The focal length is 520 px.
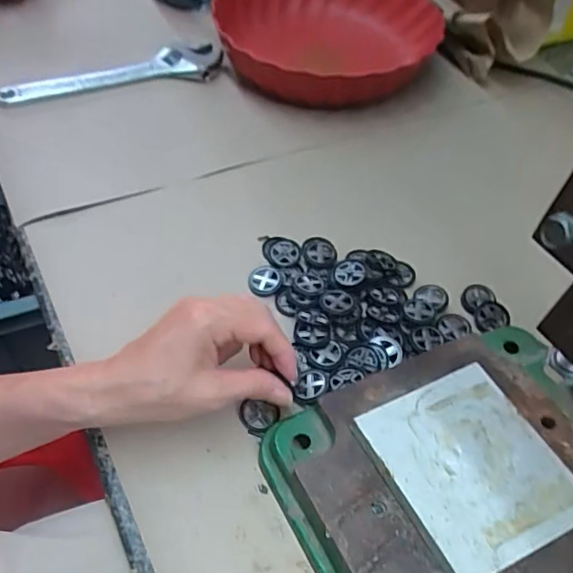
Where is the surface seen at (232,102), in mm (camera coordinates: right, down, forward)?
(-64, -189, 617)

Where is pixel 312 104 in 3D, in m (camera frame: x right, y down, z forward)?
(0.023, -0.183, 0.610)

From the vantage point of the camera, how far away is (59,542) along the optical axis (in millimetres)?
377

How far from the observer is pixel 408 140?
2.003 feet

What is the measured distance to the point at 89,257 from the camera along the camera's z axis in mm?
593

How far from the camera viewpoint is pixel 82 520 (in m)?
0.404

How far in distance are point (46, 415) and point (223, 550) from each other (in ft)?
0.440

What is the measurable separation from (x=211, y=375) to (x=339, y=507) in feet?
0.348

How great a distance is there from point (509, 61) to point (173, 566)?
0.634 meters

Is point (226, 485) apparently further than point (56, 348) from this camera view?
No

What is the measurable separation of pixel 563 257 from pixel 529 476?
159 millimetres

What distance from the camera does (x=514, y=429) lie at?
0.997ft

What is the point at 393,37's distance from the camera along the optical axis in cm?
70.2

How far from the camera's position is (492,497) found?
273 mm

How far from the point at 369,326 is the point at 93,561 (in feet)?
0.950

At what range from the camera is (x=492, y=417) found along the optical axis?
0.308 meters

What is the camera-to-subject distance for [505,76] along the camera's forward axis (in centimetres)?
66.8

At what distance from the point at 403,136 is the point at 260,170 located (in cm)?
17.5

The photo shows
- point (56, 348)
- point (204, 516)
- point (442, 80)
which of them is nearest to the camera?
point (204, 516)

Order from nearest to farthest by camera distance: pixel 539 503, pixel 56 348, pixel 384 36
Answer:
pixel 539 503, pixel 56 348, pixel 384 36

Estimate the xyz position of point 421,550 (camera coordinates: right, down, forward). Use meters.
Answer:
(0.072, 0.144, 0.261)

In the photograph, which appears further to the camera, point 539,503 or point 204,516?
point 204,516
